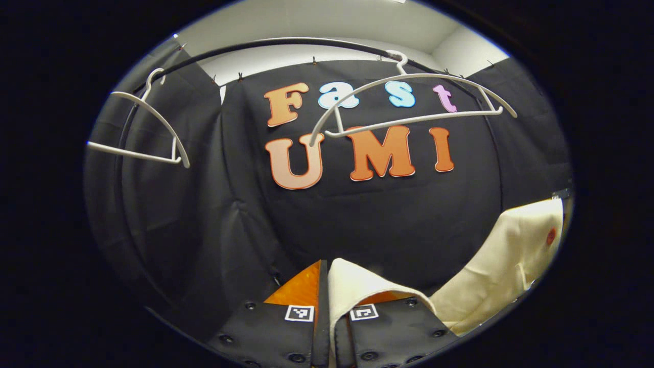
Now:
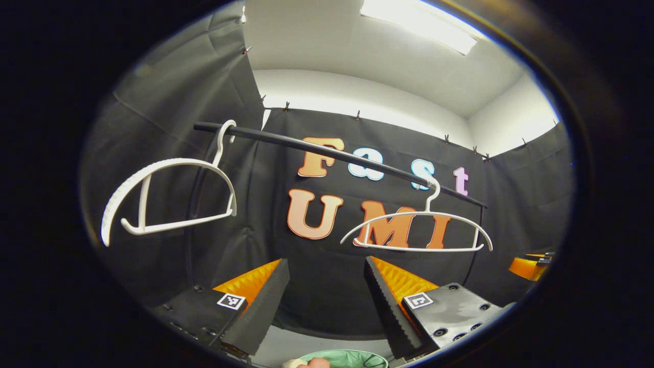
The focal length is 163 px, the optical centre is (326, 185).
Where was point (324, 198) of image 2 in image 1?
[302, 139]
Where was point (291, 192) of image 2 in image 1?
[267, 146]
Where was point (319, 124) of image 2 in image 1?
[275, 78]
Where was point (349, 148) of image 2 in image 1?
[313, 87]
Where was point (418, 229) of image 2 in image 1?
[417, 147]
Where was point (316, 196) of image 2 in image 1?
[293, 140]
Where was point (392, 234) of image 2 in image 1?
[391, 158]
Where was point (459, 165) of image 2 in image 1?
[436, 83]
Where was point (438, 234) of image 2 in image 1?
[442, 151]
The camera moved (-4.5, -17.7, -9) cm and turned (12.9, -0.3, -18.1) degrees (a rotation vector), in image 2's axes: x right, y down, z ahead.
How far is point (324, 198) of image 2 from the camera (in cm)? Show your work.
In image 1: (302, 139)
Lens distortion: too large to triangulate
Depth by eye ≈ 90.9 cm
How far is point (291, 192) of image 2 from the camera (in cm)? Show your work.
In image 1: (267, 146)
Lens distortion: too large to triangulate
Depth by eye ≈ 94.4 cm
